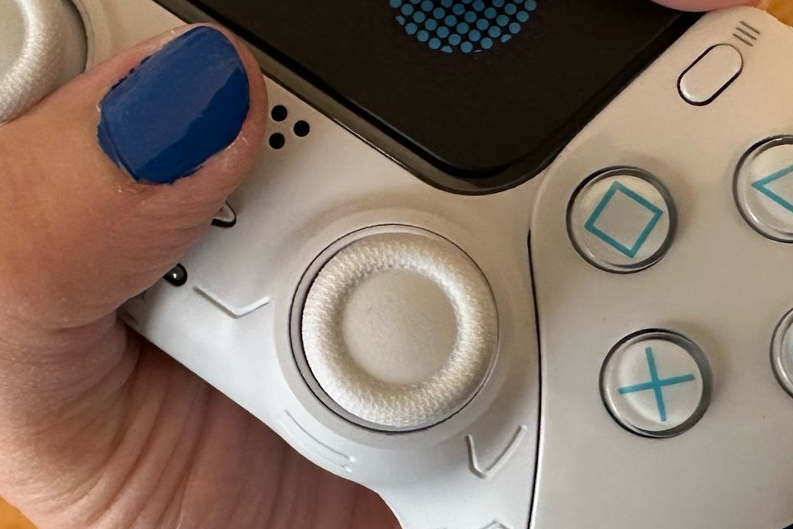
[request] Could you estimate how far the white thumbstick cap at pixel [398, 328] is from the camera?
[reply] 19.3 centimeters
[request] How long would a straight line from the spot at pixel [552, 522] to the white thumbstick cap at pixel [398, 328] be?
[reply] 2.8 centimeters
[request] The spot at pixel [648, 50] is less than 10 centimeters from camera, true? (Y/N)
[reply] N
